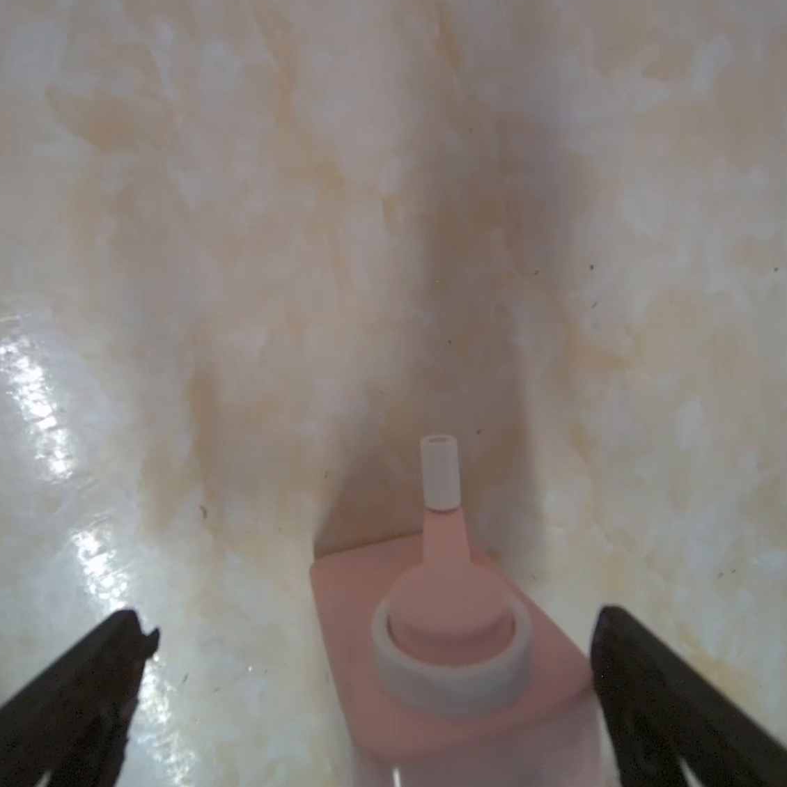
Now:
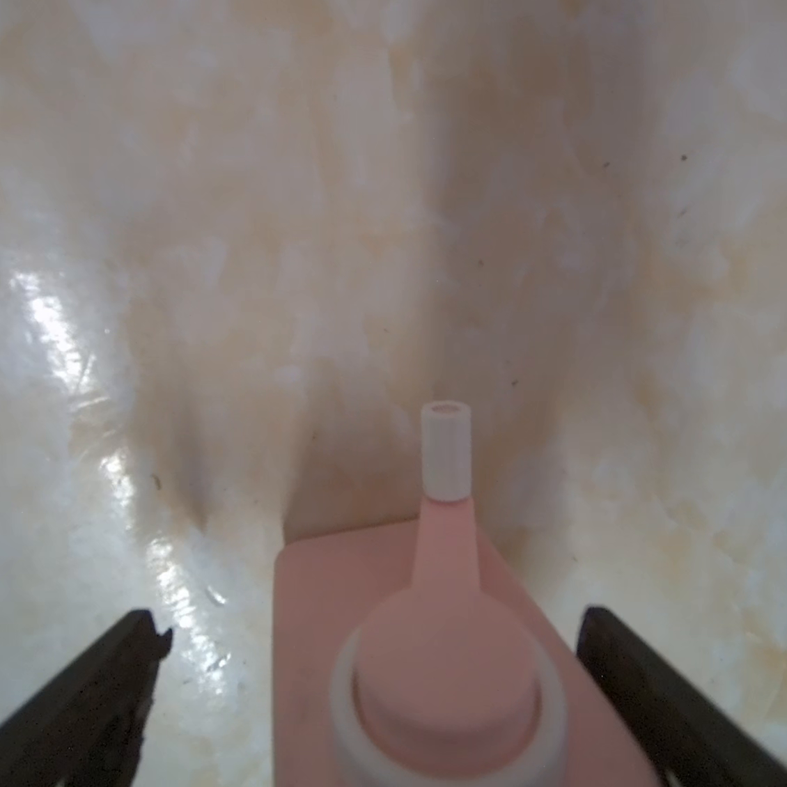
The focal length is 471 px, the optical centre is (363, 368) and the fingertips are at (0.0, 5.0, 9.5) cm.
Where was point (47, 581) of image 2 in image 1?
[110, 598]
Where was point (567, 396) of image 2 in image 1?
[520, 442]
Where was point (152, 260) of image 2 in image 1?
[211, 342]
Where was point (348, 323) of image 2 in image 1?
[353, 387]
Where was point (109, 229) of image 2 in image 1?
[182, 320]
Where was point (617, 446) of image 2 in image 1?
[561, 482]
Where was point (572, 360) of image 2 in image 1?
[522, 414]
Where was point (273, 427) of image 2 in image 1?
[296, 468]
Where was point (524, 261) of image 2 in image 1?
[482, 340]
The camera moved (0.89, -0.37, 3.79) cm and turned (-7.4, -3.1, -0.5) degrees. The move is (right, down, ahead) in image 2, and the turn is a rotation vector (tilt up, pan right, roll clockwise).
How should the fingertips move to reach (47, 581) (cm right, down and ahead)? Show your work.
In image 1: (110, 598)
Lens distortion: small
Corrected for the turn = (110, 598) rotated by (7.4, 3.1, 0.5) degrees = (152, 520)
Shift in x = 152 − 47 = 105 px
Pixels from centre = 152 − 363 = -211 px
Depth = (focal length × move right − pixels from centre × move ahead) ÷ shift = (471 × 0.89 − (-211) × 3.79) ÷ 105 = (419.19 − (-799.69)) ÷ 105 = 1218.88 ÷ 105 = 11.6 cm
Right of the camera ≈ -7.8 cm
Down from the camera ≈ 4.9 cm
Offset = (right, down, depth) − fingertips = (-7.8, 4.9, 11.6) − (0.0, 5.0, 9.5) = (-7.8, -0.1, 2.1) cm
Would closing now pinch that exact spot? no
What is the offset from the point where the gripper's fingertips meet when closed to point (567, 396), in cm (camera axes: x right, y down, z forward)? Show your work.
In image 1: (520, 442)
Lens distortion: small
Corrected for the turn = (520, 442) rotated by (7.4, 3.1, 0.5) degrees = (546, 383)
Shift in x = 546 − 567 = -21 px
Pixels from centre = 546 − 363 = 183 px
Depth = (focal length × move right − pixels from centre × move ahead) ÷ shift = (471 × 0.89 − 183 × 3.79) ÷ (-21) = (419.19 − 693.57) ÷ (-21) = -274.38 ÷ (-21) = 13.1 cm
Right of the camera = (x − centre x) × depth ÷ focal length = (567 − 363) × 13.1 ÷ 471 = 5.7 cm
Down from the camera = (y − centre y) × depth ÷ focal length = (396 − 368) × 13.1 ÷ 471 = 0.8 cm
Offset = (right, down, depth) − fingertips = (5.7, 0.8, 13.1) − (0.0, 5.0, 9.5) = (5.7, -4.2, 3.6) cm
Would closing now pinch that exact spot? no
